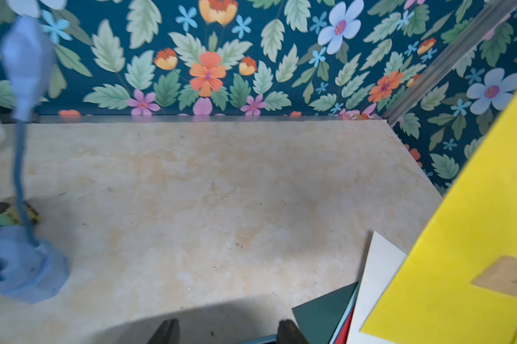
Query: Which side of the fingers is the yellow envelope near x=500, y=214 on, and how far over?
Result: Compared with the fingertips, the yellow envelope near x=500, y=214 sits off to the side by 115 mm right.
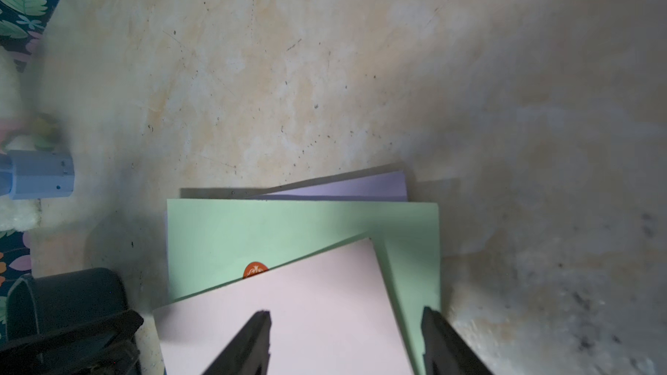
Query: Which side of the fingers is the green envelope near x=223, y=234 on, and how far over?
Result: Compared with the fingertips, the green envelope near x=223, y=234 sits off to the side by 84 mm left.
